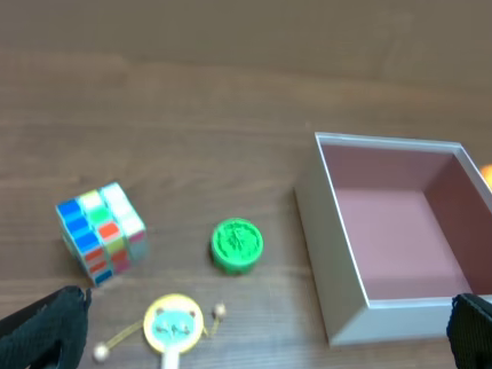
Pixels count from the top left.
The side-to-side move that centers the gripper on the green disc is 0.03 m to the left.
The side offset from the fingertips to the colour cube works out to 0.14 m to the left.
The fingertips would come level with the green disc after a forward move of 0.23 m.
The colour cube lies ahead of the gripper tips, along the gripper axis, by 0.19 m.
